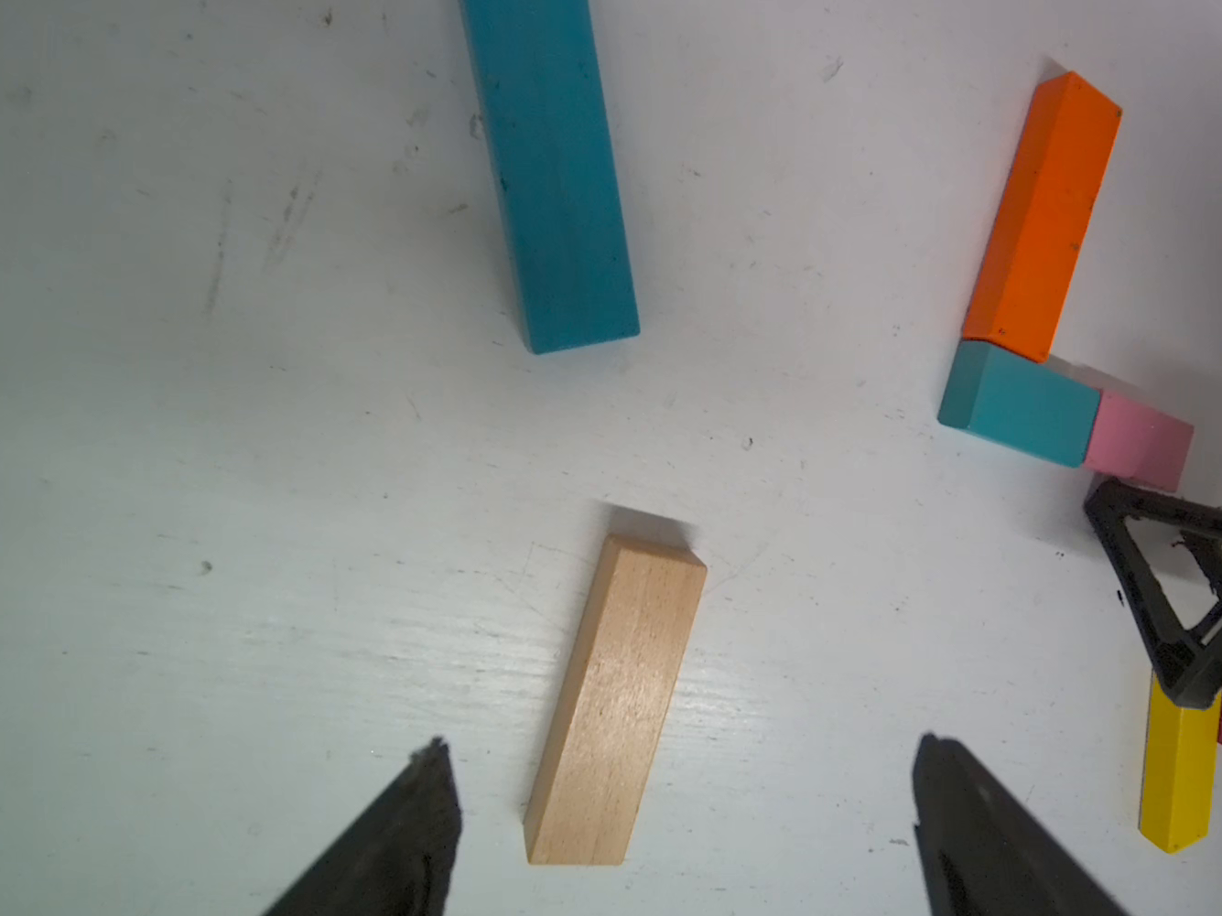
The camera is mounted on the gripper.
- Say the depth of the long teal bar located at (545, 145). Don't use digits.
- fifteen centimetres
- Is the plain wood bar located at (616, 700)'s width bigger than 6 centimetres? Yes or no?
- no
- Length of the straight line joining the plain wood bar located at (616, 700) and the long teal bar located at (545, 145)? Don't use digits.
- fourteen centimetres
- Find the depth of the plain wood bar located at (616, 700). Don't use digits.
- eighteen centimetres
